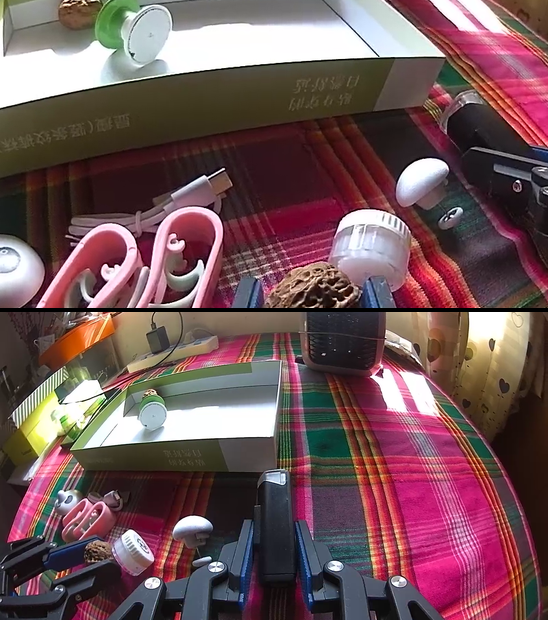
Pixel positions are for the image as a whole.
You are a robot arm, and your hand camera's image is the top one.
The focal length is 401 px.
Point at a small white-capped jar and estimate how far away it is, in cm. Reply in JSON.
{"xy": [371, 246], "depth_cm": 12.5}
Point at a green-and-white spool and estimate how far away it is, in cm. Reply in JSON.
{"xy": [134, 32], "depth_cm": 18.0}
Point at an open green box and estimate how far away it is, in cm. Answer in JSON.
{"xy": [183, 123], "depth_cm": 16.1}
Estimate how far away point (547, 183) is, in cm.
13.1
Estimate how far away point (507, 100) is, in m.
0.262
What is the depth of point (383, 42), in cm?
24.3
